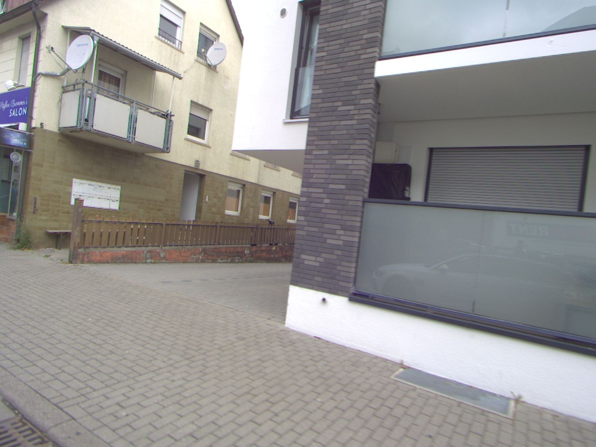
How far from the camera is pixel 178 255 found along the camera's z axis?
10.6 metres

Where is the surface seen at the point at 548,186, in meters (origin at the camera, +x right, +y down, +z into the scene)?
(3.55, -0.51, 5.06)

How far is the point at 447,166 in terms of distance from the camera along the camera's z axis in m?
5.87

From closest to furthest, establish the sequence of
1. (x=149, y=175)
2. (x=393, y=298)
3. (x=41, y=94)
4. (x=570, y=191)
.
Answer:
(x=393, y=298), (x=570, y=191), (x=41, y=94), (x=149, y=175)

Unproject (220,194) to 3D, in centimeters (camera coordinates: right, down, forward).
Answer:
(-307, -110, 1480)

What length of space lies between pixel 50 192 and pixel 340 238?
8778 mm

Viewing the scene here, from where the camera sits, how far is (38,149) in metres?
9.61

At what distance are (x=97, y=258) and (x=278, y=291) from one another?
4.42 meters

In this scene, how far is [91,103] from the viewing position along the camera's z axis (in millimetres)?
9439

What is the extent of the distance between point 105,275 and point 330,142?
213 inches

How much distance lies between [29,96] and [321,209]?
9256mm

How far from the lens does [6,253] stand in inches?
351

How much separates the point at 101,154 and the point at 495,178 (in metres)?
10.3

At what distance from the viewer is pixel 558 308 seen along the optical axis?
11.3ft

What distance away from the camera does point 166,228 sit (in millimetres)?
10397

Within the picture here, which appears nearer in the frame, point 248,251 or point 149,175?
point 149,175

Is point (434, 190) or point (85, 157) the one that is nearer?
point (434, 190)

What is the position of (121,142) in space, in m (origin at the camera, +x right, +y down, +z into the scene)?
(-4.76, -2.11, 10.23)

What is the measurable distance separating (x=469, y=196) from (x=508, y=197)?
1.74 feet

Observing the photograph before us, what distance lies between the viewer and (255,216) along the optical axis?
16.9m

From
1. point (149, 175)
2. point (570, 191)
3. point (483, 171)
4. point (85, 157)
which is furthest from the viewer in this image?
point (149, 175)

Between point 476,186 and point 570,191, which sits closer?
point 570,191

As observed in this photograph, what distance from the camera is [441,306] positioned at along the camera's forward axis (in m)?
4.07
